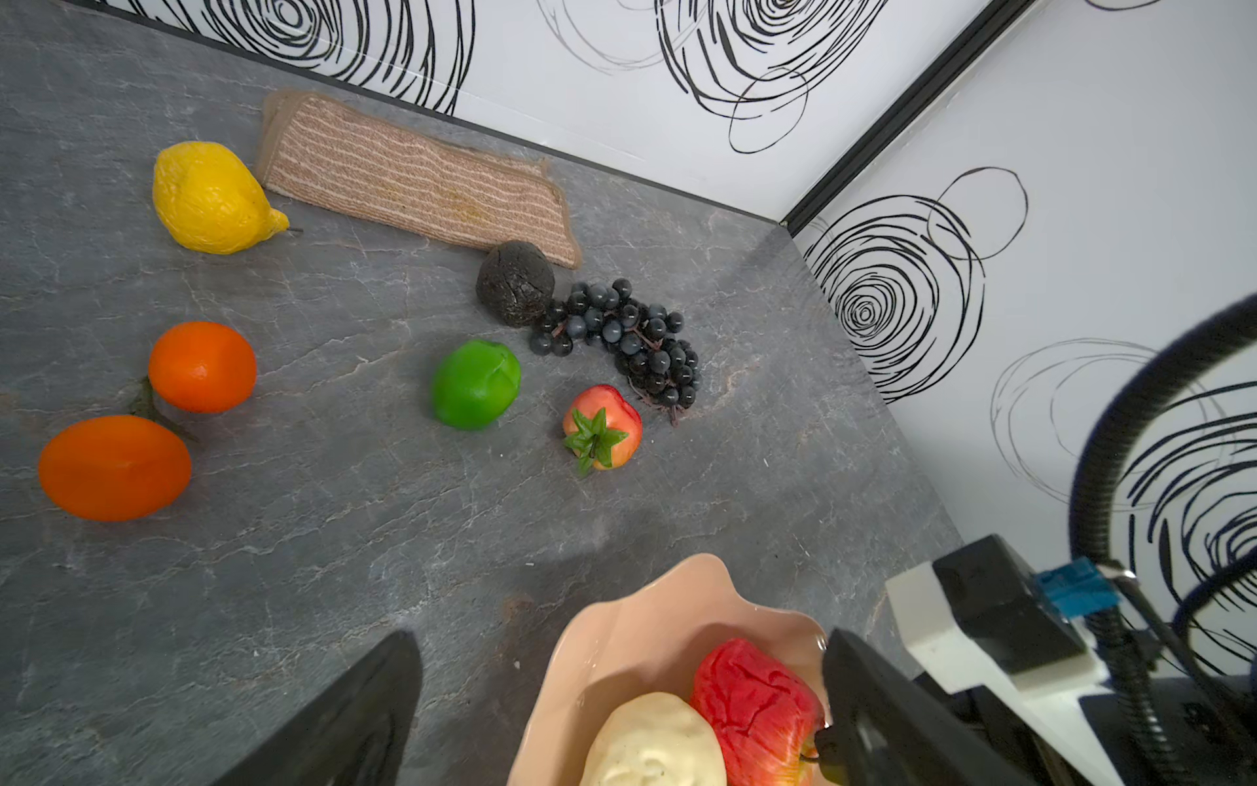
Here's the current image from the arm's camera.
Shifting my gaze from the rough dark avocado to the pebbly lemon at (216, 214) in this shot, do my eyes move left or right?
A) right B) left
B
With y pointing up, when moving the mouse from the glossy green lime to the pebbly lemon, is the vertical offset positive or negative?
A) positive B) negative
A
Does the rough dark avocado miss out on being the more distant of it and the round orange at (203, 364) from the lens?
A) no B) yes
A
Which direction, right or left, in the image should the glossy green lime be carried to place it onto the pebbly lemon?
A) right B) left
B
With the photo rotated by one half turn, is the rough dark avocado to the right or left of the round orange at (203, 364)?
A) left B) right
A
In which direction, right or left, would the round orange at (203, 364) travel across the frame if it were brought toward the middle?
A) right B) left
A
